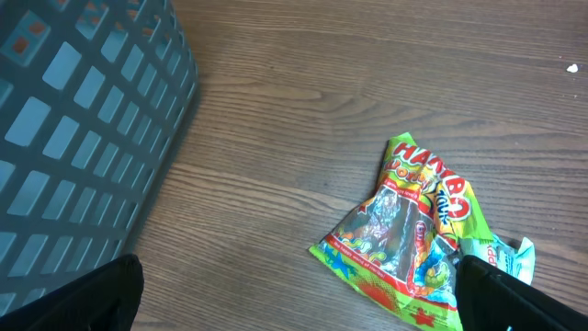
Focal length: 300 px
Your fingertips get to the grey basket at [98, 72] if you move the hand 13 cm left, 4 cm up and 13 cm forward.
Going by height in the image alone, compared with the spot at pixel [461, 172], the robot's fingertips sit lower.
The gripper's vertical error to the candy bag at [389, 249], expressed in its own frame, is 11 cm down.
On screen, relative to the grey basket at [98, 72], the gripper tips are lower.
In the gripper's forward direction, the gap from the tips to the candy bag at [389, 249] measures 14 cm.
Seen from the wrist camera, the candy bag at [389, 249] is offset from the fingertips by 8 cm right.
